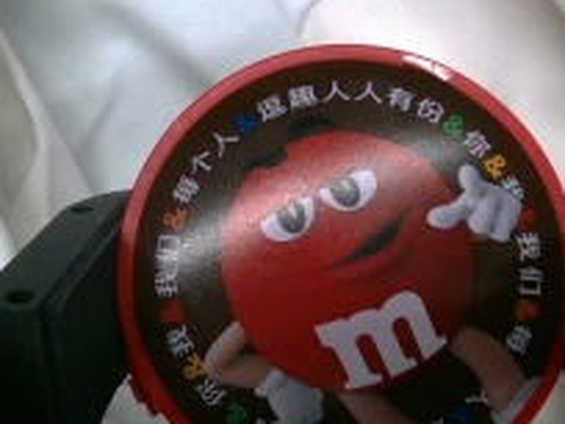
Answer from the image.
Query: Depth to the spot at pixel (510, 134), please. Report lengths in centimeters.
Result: 7 centimeters.
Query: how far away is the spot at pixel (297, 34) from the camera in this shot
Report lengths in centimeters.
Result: 17 centimeters.
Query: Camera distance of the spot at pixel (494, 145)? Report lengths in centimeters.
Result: 7 centimeters.
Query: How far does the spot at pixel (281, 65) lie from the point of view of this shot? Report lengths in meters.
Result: 0.07 meters.
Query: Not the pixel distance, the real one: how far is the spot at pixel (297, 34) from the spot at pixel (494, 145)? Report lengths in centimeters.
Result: 10 centimeters.
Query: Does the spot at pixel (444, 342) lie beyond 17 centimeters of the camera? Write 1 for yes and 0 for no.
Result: 0
